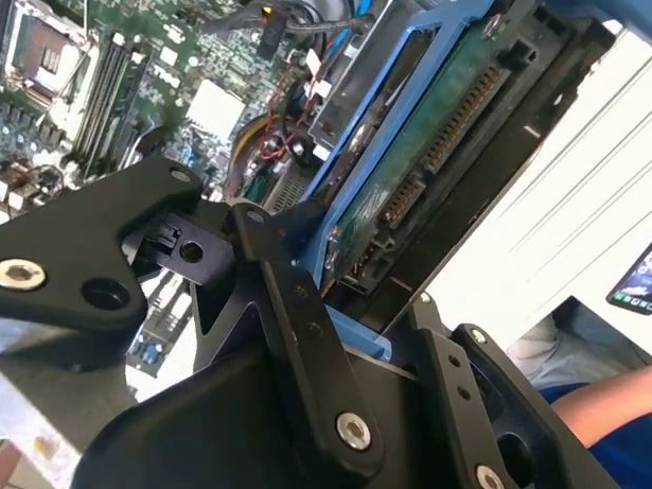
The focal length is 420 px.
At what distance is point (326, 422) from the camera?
6.4 centimetres

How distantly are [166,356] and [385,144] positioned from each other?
36.0 centimetres

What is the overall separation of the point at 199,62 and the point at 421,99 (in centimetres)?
33.9

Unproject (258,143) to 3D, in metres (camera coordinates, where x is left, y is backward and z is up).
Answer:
(0.059, -0.368, 0.088)

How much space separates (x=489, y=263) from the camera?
0.507m

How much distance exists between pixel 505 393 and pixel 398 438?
4.3 centimetres

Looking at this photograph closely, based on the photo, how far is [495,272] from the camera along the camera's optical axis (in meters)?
0.512

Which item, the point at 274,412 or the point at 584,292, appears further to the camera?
the point at 584,292

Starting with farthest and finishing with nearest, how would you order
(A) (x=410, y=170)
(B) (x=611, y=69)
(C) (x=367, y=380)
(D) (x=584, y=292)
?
(D) (x=584, y=292), (B) (x=611, y=69), (A) (x=410, y=170), (C) (x=367, y=380)

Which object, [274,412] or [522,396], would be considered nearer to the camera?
[274,412]

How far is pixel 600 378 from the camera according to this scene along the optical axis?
911 mm

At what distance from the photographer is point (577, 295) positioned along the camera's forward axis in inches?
26.03

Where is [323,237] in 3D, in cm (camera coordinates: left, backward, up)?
(0.1, -13.9, 0.2)

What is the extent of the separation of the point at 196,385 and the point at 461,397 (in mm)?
54

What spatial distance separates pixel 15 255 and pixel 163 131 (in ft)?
1.278

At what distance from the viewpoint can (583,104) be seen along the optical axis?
41.1 centimetres

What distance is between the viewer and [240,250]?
0.100 metres

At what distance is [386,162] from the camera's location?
0.128 m

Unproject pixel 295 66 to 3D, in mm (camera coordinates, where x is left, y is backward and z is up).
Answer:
(29, -396, 169)

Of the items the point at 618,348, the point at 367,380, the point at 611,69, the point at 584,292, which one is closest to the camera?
the point at 367,380

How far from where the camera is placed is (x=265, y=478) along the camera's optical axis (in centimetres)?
6.1

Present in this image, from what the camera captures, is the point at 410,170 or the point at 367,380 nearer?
the point at 367,380

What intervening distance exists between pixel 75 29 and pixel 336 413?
1.518 ft
